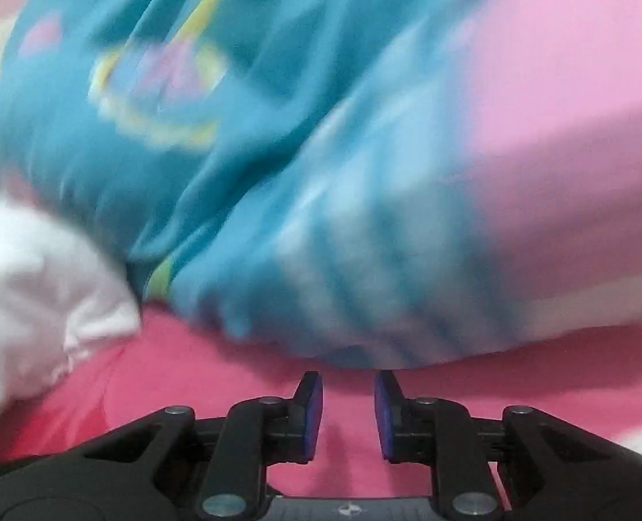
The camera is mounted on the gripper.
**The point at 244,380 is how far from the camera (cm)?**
I'd say 19.3 cm.

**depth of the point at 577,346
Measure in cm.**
Approximately 15.7 cm.

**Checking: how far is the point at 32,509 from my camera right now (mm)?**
Around 47 mm.

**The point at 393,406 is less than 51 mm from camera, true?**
no

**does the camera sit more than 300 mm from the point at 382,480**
no

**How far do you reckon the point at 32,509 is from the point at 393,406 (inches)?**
Estimated: 3.2 in.

